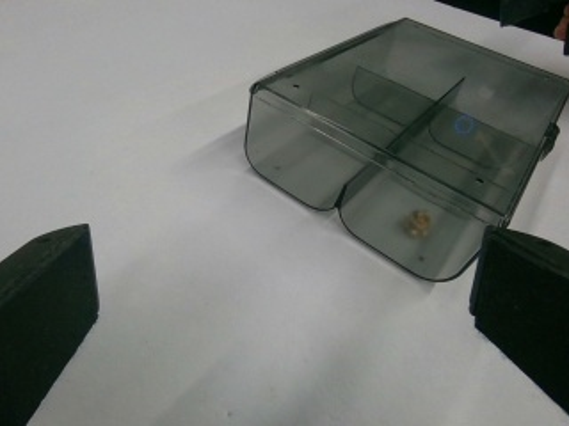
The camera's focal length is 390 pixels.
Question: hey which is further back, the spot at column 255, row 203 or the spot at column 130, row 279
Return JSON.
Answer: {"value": "spot at column 255, row 203"}

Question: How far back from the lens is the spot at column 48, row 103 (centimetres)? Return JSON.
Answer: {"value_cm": 22.7}

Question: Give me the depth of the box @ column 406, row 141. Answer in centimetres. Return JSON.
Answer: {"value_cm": 23.9}

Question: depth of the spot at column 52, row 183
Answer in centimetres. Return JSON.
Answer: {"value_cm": 18.2}

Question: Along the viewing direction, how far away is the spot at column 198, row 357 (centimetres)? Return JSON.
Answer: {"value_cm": 13.9}

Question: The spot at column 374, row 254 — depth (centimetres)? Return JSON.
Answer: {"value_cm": 19.2}

